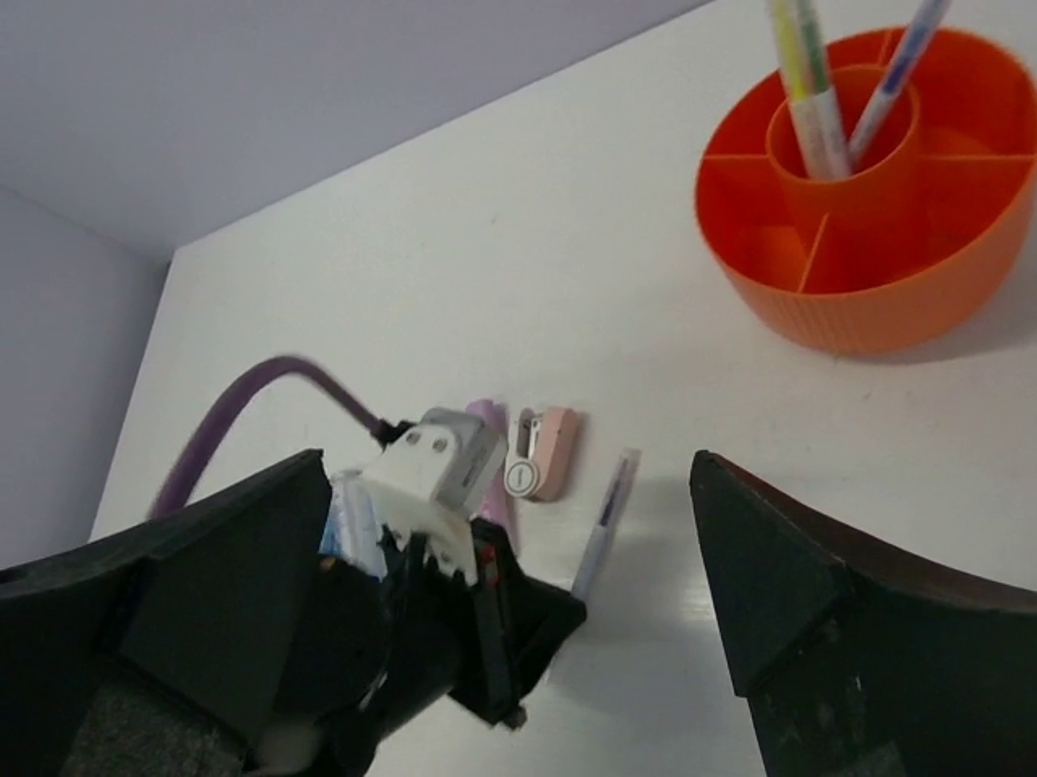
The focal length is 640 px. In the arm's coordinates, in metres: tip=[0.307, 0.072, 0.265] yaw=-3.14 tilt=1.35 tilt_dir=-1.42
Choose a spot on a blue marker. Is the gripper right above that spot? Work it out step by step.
Blue marker: pixel (916, 39)
Spot straight below the gripper: (777, 586)
Error right in the image ≈ 0.116 m
Error up in the image ≈ 0.175 m
Image right, in the arm's axes = (cos(yaw), sin(yaw)) = (cos(-3.14), sin(-3.14)) = (-1.000, -0.002)
Image up, in the arm's axes = (-sin(yaw), cos(yaw)) = (0.002, -1.000)
Move = error right × image right + error up × image up = 0.116 × (-1.000, -0.002) + 0.175 × (0.002, -1.000) = (-0.116, -0.175) m
Target = tip + move = (0.307, 0.072) + (-0.116, -0.175) = (0.191, -0.103) m
Length of the move = √((-0.116)² + (-0.175)²) = 0.210 m
Lined up (within 0.02 m)? 0.210 ≥ 0.02, so no
